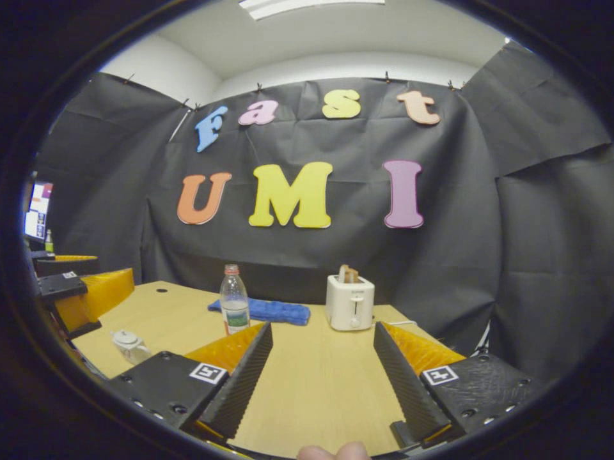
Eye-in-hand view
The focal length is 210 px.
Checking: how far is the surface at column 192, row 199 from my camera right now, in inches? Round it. It's 39 inches away.
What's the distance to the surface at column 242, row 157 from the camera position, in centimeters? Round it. Approximately 99 centimeters.
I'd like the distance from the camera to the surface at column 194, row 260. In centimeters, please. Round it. Its depth is about 92 centimeters.
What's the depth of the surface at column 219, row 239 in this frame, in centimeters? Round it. 90 centimeters or so.
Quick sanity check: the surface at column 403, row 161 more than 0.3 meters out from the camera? Yes
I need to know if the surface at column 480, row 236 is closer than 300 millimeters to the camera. No
